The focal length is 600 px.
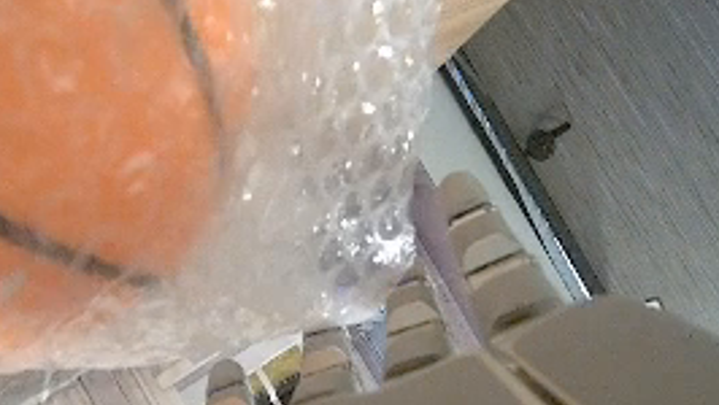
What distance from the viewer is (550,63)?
1897 mm

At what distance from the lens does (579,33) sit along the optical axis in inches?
71.42

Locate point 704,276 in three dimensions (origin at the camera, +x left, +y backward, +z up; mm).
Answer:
(-881, -1803, -191)

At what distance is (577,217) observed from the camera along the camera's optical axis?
201.8cm

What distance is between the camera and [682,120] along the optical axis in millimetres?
1712

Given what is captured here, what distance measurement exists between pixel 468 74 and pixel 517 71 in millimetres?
177

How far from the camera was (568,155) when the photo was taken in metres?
1.962

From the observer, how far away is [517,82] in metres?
1.996

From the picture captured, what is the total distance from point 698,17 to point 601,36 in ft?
0.723

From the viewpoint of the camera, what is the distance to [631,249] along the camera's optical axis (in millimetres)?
1919

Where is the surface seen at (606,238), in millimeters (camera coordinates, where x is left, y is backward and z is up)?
(-702, -1965, -109)

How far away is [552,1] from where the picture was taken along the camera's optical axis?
1.826 m

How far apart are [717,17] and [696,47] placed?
70 mm

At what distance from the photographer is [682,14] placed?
1.631 meters

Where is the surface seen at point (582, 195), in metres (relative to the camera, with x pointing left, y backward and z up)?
(-0.635, -1.973, 0.009)
